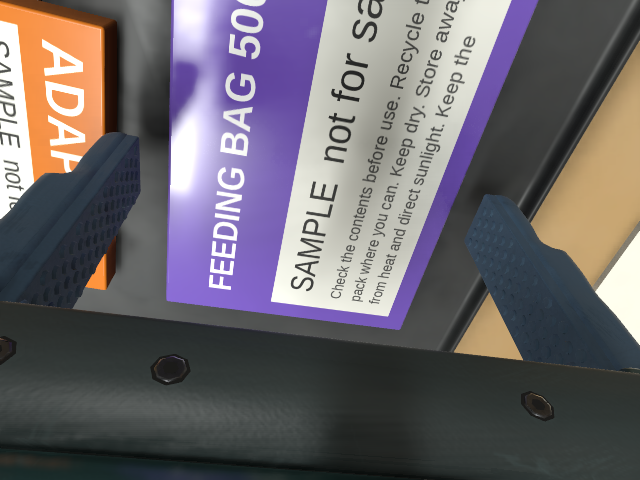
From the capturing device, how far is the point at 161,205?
176 mm

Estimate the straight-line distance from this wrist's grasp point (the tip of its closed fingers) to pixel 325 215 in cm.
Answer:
1.6

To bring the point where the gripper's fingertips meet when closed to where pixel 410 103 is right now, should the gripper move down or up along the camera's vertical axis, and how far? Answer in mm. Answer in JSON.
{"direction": "up", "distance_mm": 27}

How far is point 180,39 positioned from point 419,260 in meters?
0.113

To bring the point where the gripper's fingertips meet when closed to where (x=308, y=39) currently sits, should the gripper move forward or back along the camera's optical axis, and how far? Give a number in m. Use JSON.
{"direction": "back", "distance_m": 0.019}

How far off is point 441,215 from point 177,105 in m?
0.097

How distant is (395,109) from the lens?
0.475ft

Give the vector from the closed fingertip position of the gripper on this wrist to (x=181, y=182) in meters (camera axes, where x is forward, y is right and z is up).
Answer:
(0.005, -0.046, 0.004)

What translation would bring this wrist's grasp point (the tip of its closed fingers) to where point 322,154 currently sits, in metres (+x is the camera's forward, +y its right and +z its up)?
(0.001, 0.002, 0.013)

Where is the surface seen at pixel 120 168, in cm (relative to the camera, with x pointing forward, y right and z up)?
(12.5, -5.4, 1.9)

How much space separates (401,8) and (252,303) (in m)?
0.120

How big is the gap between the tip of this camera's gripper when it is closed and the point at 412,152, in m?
0.035

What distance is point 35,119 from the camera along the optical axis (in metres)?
0.143

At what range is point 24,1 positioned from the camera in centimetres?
13.0

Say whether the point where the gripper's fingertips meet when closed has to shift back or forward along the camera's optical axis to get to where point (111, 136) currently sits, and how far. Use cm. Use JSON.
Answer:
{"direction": "back", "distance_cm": 1.9}

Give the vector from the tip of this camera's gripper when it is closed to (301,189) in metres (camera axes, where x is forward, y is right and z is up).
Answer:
(0.008, -0.005, 0.002)

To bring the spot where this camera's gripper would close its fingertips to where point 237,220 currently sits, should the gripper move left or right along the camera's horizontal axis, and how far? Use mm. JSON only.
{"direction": "left", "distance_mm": 28}

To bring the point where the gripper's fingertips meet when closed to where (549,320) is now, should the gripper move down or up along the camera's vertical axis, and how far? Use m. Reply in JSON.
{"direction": "down", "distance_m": 0.035}

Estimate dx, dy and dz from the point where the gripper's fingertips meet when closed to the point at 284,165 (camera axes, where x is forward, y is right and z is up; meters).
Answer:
(0.003, -0.010, 0.009)

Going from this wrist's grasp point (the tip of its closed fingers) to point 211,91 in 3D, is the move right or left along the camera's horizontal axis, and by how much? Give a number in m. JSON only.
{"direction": "left", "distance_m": 0.031}
